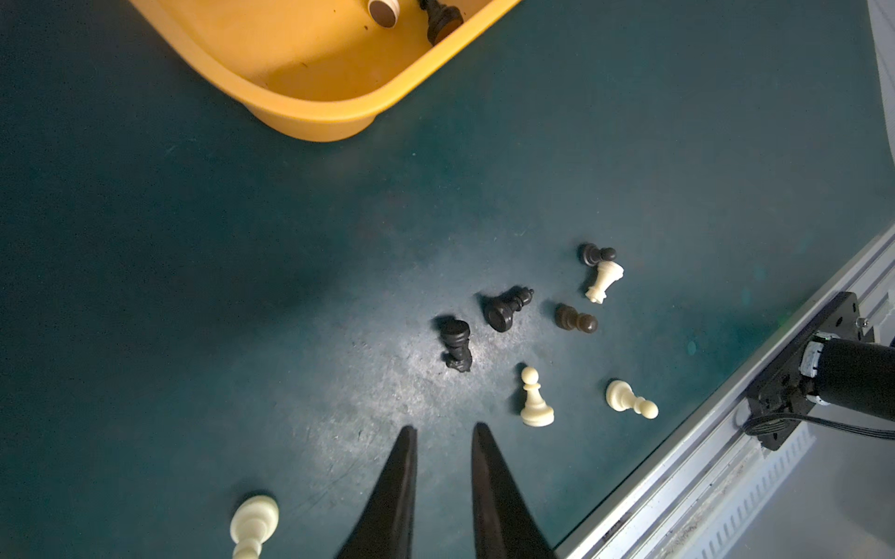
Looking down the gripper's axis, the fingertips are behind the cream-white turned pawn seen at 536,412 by 3.1 inches.
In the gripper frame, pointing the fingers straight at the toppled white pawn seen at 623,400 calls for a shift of 5.2 inches right and 3.7 inches down.
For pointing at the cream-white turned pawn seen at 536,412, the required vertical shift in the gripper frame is down.
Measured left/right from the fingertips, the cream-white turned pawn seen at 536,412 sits 2.3 inches right.
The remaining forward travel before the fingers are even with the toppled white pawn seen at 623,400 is 4.0 inches.
